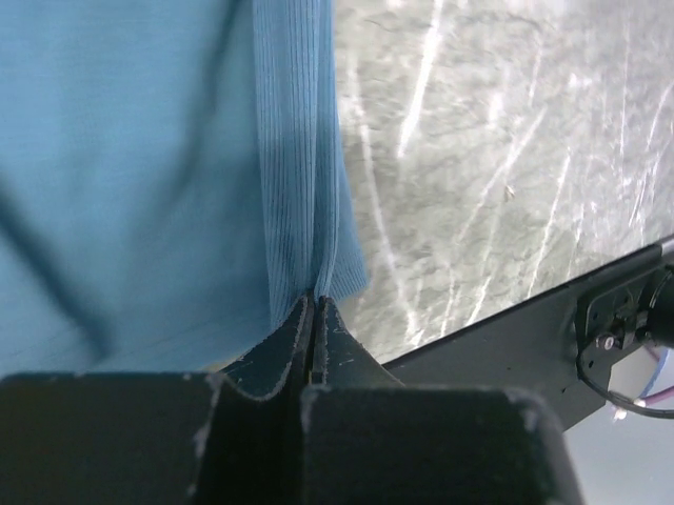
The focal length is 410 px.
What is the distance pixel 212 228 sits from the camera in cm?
14.4

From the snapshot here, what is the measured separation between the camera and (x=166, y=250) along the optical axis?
0.14 metres

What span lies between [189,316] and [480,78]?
0.584ft

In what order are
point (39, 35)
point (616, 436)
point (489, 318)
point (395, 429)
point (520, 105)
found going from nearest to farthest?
point (395, 429), point (39, 35), point (520, 105), point (489, 318), point (616, 436)

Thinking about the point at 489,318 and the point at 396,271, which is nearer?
the point at 396,271

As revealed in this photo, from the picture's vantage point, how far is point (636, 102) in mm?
280

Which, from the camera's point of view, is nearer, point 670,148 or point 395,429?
point 395,429

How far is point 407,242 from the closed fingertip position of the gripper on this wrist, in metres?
0.07

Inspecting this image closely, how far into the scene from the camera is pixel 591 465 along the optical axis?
1.220 feet

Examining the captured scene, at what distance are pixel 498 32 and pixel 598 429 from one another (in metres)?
0.35

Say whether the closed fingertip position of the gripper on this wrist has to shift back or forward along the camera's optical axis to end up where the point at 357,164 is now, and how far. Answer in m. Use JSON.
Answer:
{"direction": "forward", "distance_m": 0.033}

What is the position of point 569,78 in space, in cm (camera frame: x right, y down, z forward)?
(13.7, -10.4, 24.0)

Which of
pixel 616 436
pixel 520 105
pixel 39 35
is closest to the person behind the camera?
pixel 39 35

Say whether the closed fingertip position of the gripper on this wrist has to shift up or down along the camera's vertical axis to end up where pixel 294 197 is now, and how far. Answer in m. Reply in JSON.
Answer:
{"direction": "up", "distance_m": 0.038}

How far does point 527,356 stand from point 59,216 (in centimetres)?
27.4

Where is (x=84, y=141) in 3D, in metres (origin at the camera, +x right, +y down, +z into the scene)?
(-0.074, -0.033, 0.120)

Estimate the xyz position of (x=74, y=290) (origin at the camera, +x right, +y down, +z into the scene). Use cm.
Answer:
(-8.2, 1.1, 12.9)

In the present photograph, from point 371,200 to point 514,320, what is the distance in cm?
13.9

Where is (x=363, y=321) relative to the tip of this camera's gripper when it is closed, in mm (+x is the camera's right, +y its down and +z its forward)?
(20, 15, 55)

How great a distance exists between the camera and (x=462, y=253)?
0.23m

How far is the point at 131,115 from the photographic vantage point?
0.12 metres

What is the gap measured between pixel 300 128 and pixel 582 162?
0.21 metres

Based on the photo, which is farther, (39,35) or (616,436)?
(616,436)

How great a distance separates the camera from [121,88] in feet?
0.40

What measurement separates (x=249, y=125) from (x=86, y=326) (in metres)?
0.09

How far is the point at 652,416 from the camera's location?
0.884ft

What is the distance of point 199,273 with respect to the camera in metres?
0.15
